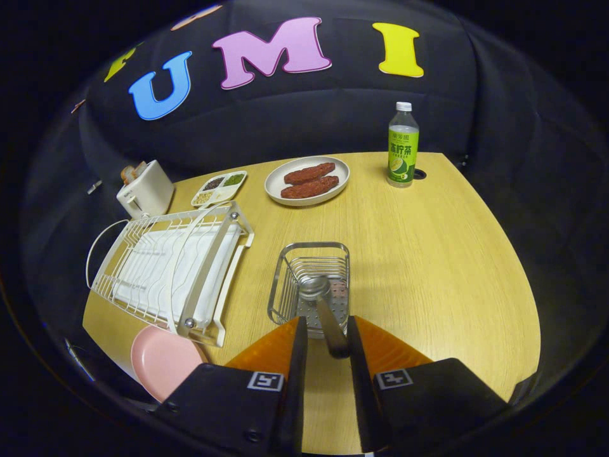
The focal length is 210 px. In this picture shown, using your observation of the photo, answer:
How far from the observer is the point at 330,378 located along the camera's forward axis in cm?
17.6

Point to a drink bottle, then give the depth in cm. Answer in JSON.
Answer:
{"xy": [403, 146], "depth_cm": 33.5}

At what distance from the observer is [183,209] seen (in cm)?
54.2

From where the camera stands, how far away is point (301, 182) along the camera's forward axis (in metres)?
0.469

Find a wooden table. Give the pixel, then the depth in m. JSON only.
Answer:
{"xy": [423, 254], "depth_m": 0.271}

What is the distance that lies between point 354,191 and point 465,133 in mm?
626

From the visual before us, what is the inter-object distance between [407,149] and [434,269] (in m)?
0.259

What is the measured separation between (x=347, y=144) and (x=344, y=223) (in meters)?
0.417

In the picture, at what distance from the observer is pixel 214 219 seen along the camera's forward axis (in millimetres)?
439

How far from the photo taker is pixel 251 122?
580 millimetres

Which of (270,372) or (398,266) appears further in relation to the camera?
(398,266)

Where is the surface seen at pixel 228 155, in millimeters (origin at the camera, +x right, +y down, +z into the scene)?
(-280, -298, 673)

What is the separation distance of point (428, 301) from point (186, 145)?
871mm

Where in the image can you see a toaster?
[146, 189]

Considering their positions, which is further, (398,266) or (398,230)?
(398,230)

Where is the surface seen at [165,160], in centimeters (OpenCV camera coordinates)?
(-58.6, -32.5, 67.5)

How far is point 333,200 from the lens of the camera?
41.3 cm

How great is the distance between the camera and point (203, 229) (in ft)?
1.352

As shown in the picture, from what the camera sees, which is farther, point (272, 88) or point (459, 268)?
point (272, 88)

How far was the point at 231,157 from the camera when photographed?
2.222 feet

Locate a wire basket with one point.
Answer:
[341,307]

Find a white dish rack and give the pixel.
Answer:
(169,267)
